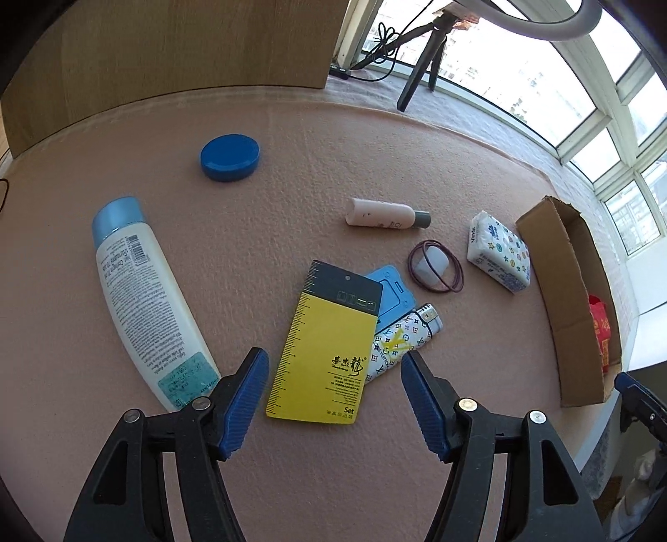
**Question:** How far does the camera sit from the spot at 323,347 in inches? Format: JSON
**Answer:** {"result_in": 5.7}

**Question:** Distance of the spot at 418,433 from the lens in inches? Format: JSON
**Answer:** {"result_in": 5.9}

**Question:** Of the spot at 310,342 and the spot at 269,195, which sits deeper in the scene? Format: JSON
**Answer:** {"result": "spot at 269,195"}

